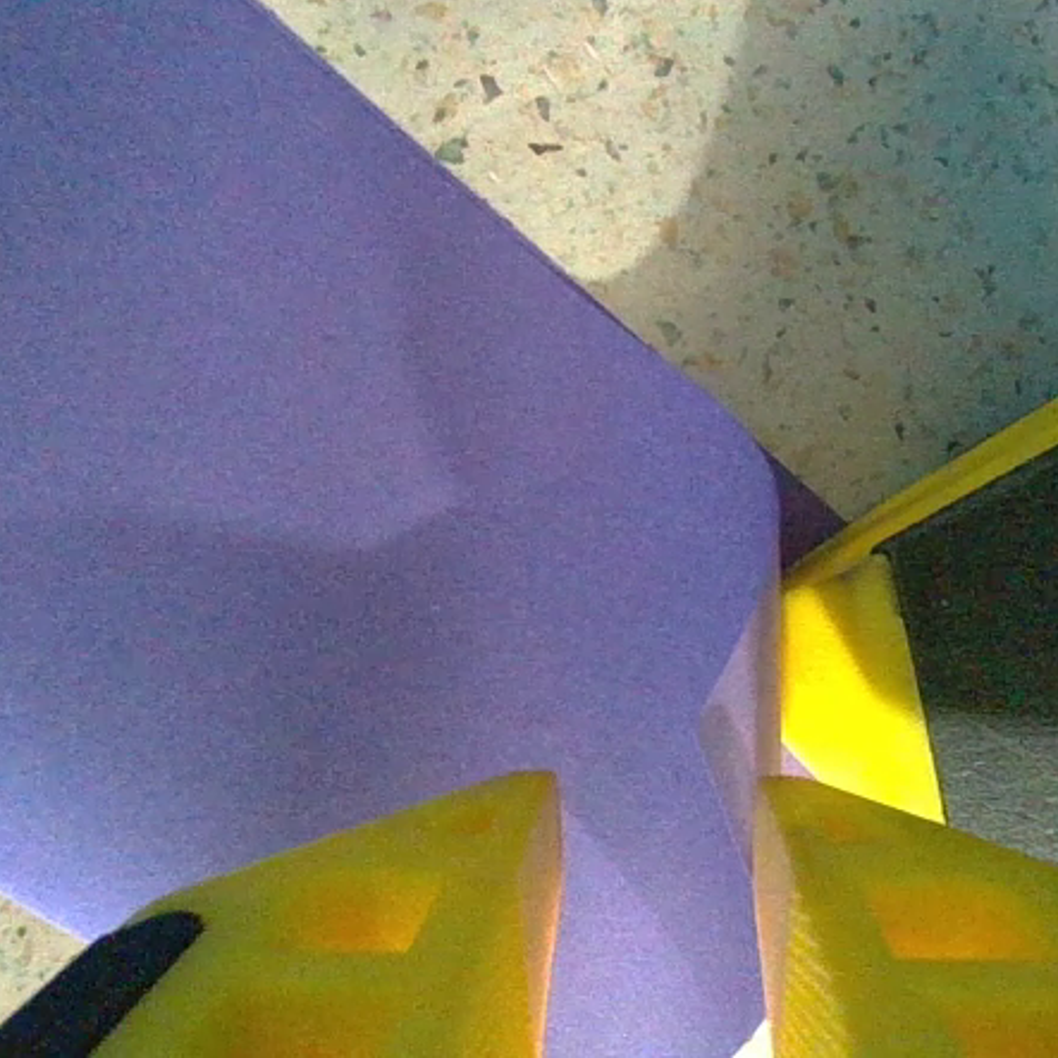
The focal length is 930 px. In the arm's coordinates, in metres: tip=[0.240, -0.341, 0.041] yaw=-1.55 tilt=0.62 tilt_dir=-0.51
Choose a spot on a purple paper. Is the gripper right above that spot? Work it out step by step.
Purple paper: at (299, 521)
Going straight down, the gripper lands at: (579, 757)
Offset right in the image ~ -0.034 m
Offset up in the image ~ 0.030 m
Image right, in the arm's axes = (cos(yaw), sin(yaw)) = (cos(-1.55), sin(-1.55)) = (0.021, -1.000)
Image up, in the arm's axes = (-sin(yaw), cos(yaw)) = (1.000, 0.021)
Move = offset right * image right + offset up * image up = -0.034 * (0.021, -1.000) + 0.030 * (1.000, 0.021) = (0.029, 0.035) m
Target = tip + move = (0.240, -0.341) + (0.029, 0.035) = (0.269, -0.306) m
Distance to move = sqrt(0.029**2 + 0.035**2) = 0.045 m
Lined up (within 0.02 m)? 0.045 >= 0.02, so no
